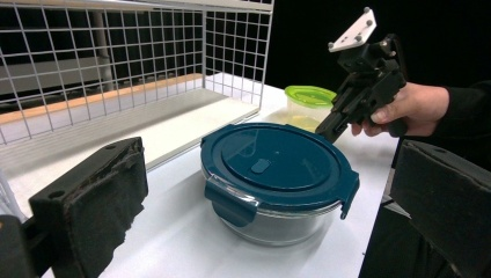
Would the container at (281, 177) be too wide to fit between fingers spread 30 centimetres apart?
no
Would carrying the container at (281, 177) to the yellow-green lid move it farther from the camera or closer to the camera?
farther
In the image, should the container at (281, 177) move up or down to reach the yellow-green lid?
up
